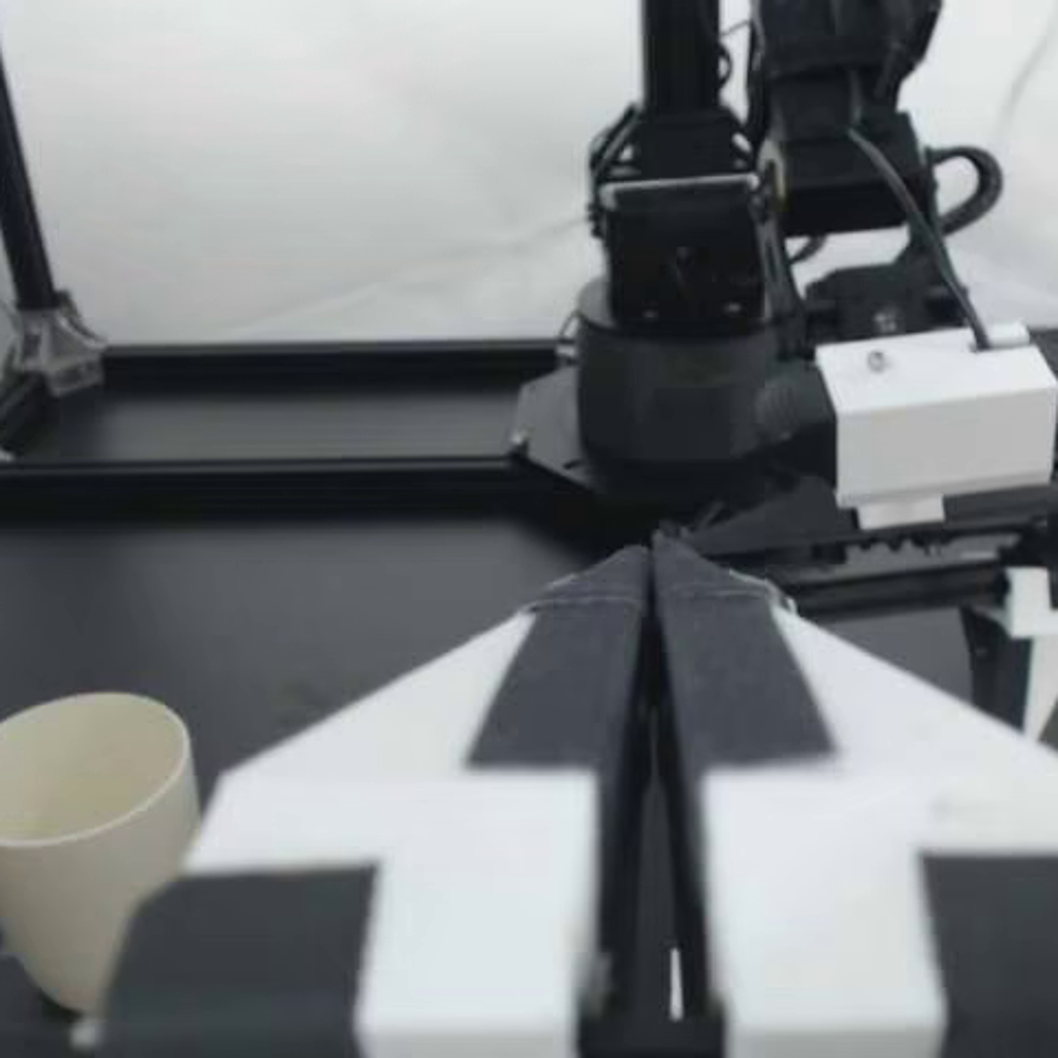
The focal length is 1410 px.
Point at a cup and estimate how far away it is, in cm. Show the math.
Pixel: (73, 799)
Opposite edges: (1, 929), (133, 698)
Apparent span = √((133 - 1)² + (929 - 698)²) = 266 px
Real span ≈ 8.5 cm
Depth = focal length · real span / apparent span = 1410 · 8.5 / 266 = 45.1 cm
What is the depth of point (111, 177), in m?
0.918
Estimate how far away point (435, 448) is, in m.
0.822
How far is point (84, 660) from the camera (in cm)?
65.0
